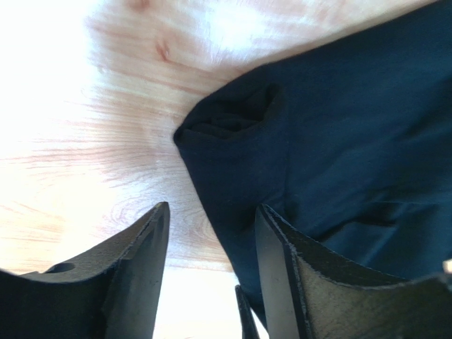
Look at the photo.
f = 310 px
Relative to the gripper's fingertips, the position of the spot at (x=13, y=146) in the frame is higher.
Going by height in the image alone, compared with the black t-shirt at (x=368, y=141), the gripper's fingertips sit lower.
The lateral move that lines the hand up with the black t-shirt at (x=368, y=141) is 9 centimeters right.
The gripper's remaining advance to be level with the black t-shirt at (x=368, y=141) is 5 centimeters.
